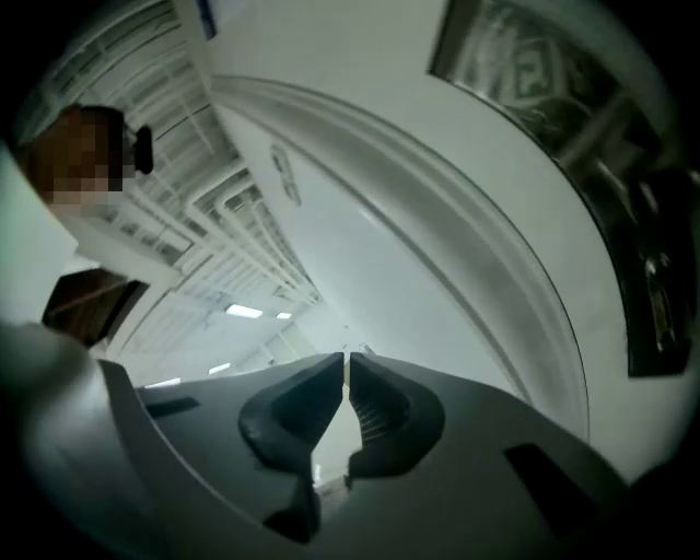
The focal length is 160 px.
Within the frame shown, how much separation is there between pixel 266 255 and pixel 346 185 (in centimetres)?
198.9

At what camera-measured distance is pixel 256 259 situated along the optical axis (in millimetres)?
1954

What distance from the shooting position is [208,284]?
6.039 ft

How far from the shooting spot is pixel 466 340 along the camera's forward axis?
0.803 feet

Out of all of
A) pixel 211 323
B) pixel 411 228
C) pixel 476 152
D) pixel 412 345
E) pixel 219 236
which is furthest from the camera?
pixel 211 323

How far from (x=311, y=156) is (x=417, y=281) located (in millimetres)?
267

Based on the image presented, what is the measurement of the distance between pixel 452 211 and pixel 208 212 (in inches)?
61.06

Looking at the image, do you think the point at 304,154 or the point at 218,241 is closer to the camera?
the point at 304,154

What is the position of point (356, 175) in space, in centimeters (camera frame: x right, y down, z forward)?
(0.7, -12.9, 19.1)

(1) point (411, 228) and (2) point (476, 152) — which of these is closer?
(2) point (476, 152)

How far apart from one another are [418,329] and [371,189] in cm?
38.1

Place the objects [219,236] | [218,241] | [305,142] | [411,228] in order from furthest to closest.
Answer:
1. [218,241]
2. [219,236]
3. [305,142]
4. [411,228]

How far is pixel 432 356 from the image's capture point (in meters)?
0.47

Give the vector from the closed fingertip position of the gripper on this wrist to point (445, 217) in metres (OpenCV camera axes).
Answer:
(0.102, -0.113, 0.041)

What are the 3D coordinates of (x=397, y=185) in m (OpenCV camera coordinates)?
(0.051, -0.100, 0.164)

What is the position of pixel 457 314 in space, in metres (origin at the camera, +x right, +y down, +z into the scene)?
(0.163, 0.057, 0.223)

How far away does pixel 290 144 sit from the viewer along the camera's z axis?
9.36 inches

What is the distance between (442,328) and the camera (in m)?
0.30

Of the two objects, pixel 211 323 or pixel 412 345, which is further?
pixel 211 323

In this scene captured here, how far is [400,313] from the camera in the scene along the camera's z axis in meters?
0.46

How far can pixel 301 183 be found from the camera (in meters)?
0.40

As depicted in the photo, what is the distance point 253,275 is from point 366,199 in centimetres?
268.2

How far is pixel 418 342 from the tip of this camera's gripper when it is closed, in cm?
49.5

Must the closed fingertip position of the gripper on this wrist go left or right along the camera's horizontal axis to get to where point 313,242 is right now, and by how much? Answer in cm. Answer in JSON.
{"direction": "left", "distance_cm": 18.2}

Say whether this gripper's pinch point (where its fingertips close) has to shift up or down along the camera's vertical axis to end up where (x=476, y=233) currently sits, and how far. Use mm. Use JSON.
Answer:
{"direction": "up", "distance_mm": 94}

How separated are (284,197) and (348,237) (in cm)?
45.2

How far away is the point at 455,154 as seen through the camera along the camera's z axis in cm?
10.6
